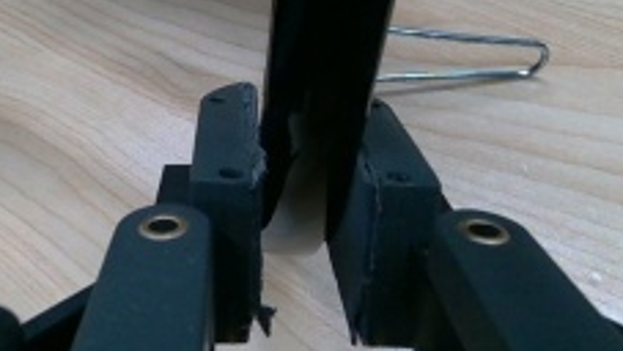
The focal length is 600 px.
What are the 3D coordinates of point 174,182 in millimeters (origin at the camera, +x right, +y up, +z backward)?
(-21, -1, -89)

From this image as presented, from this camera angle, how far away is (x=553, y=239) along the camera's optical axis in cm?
15.6

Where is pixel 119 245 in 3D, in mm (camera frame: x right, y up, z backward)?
(-22, -8, -68)

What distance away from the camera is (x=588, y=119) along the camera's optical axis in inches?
7.10

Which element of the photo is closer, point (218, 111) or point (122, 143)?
point (218, 111)

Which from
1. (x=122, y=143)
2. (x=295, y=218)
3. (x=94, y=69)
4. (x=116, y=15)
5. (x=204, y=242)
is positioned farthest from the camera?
(x=116, y=15)

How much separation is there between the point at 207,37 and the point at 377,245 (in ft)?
0.507

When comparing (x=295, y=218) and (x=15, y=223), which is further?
(x=15, y=223)

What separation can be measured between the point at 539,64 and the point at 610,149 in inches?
1.43

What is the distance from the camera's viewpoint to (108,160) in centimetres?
17.9

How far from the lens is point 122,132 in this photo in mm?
186

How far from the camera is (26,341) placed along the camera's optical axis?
59 mm

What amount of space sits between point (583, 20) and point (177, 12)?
14.5cm

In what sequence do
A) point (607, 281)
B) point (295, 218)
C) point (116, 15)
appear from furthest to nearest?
point (116, 15)
point (607, 281)
point (295, 218)

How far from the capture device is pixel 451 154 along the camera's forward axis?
0.174 m

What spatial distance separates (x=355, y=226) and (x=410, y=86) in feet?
0.381

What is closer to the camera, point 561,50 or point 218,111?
point 218,111

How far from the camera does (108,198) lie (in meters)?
0.170

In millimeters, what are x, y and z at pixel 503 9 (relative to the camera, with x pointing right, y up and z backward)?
(67, 59, -215)

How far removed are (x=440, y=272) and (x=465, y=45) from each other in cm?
14.6

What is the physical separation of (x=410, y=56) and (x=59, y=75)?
0.408ft

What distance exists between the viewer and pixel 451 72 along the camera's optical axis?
0.194 metres

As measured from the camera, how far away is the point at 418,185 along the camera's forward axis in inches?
3.07
